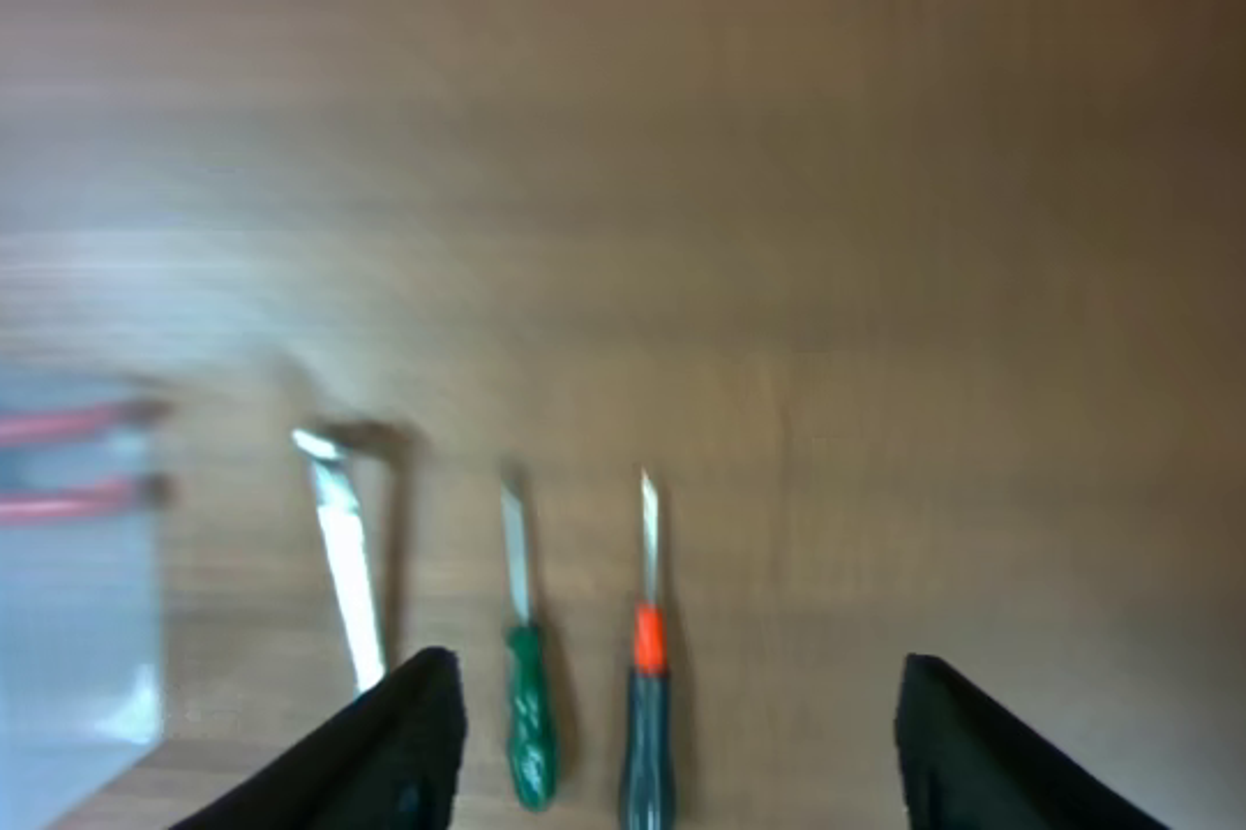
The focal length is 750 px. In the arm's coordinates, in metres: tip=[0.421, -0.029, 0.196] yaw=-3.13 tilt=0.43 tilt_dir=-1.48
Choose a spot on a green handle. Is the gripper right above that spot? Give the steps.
Green handle: pixel (534, 734)
Spot straight below the gripper: (698, 500)
Offset right in the image ≈ -0.064 m
Offset up in the image ≈ -0.091 m
Image right, in the arm's axes = (cos(yaw), sin(yaw)) = (cos(-3.13), sin(-3.13)) = (-1.000, -0.012)
Image up, in the arm's axes = (-sin(yaw), cos(yaw)) = (0.012, -1.000)
Move = offset right × image right + offset up × image up = -0.064 × (-1.000, -0.012) + (-0.091) × (0.012, -1.000) = (0.063, 0.092) m
New position = tip + move = (0.421, -0.029) + (0.063, 0.092) = (0.484, 0.063) m
Length of the move = √(0.063² + 0.092²) = 0.112 m
Lined up (within 0.02 m)? 0.112 ≥ 0.02, so no
